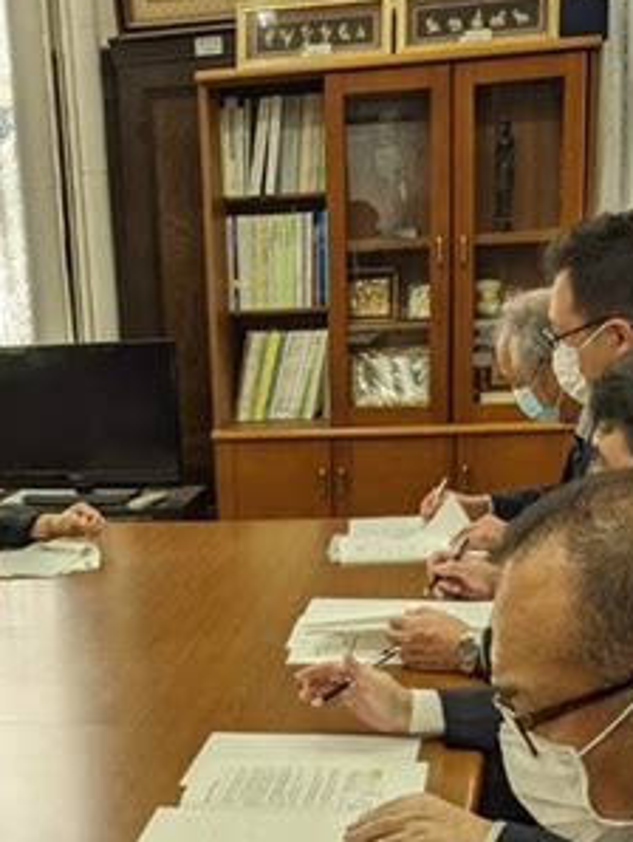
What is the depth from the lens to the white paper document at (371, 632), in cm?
213.9
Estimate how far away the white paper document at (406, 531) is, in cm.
272.9
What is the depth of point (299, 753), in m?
1.691
